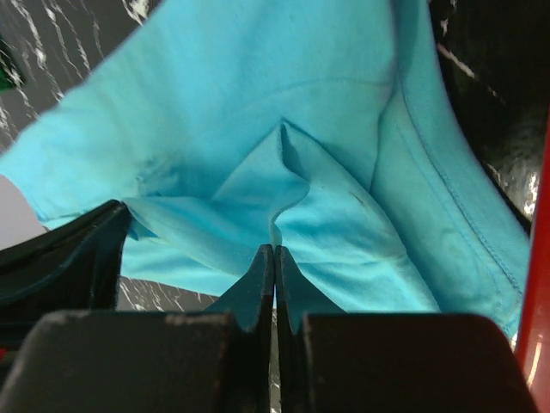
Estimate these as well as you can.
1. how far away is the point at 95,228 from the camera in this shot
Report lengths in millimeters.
Somewhere near 210 mm.
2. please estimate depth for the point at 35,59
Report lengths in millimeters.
Close to 304 mm.
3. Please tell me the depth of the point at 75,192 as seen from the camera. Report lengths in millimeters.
Its depth is about 401 mm.
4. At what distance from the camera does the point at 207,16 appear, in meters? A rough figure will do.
It's about 0.16 m away.
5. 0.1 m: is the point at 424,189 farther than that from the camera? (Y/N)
Y
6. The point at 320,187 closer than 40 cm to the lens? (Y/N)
Y
